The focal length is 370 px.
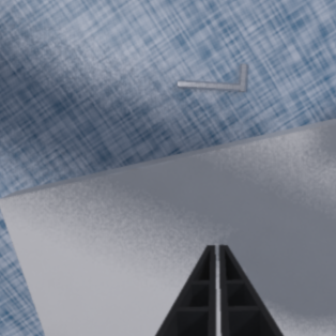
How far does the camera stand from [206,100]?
21.8 centimetres

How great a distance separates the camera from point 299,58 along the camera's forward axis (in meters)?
0.21

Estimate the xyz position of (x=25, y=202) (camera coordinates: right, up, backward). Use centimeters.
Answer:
(-7.7, -1.9, -21.6)

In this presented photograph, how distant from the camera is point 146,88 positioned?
221mm

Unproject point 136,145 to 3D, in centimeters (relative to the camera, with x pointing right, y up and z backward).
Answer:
(-1.8, 1.4, -22.7)

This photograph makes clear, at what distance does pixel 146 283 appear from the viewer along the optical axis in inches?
8.57

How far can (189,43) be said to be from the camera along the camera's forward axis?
213 mm

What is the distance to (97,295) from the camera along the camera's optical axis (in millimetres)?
222

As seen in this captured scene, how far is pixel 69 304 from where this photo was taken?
22.5cm

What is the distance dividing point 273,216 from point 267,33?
0.10 meters

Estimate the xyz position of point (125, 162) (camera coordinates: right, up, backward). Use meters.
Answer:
(-0.025, 0.004, -0.229)

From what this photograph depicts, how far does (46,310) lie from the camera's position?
22.7 cm

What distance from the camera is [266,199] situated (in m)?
0.20
